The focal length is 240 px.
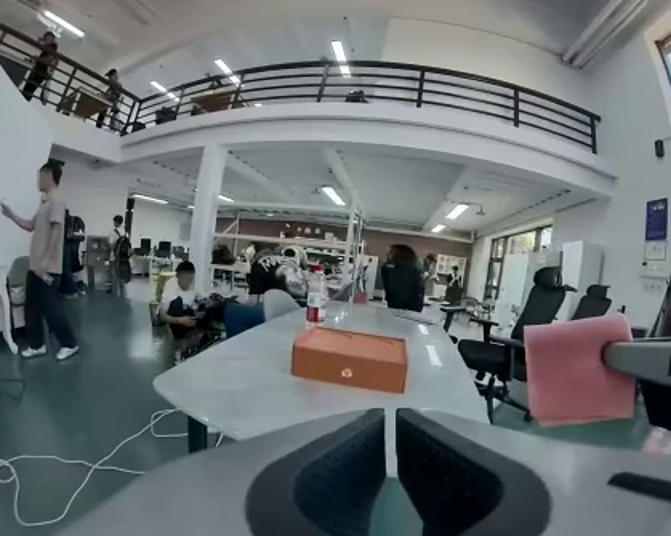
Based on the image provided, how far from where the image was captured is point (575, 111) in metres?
2.057

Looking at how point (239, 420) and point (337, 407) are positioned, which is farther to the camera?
point (337, 407)

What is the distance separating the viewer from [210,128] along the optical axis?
3.153 meters

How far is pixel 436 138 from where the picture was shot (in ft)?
8.041

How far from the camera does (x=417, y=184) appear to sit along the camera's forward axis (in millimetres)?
4056

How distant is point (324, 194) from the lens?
4.712 m

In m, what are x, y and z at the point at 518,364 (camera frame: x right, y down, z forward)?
(1.128, 0.599, 1.167)

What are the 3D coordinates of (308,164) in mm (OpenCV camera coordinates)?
(-494, -1762, 4049)

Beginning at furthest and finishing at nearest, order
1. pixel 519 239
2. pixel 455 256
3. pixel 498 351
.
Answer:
pixel 455 256
pixel 519 239
pixel 498 351

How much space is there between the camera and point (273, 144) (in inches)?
121.00

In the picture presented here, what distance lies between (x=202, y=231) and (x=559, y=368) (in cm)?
365.6

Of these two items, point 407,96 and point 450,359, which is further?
point 407,96

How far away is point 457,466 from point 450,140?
308.1 cm

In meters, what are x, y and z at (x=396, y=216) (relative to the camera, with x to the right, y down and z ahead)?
(1.344, -1.181, 5.316)

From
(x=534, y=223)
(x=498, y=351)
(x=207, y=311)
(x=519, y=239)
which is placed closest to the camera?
(x=498, y=351)

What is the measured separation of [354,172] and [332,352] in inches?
159.84

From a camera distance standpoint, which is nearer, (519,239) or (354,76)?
(354,76)

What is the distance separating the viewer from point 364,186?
15.137 feet

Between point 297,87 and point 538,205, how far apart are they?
4.407m

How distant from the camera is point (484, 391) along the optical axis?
1.427 meters

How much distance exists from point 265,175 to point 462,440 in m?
5.301

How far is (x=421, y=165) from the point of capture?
3349mm

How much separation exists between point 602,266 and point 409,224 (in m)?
3.881
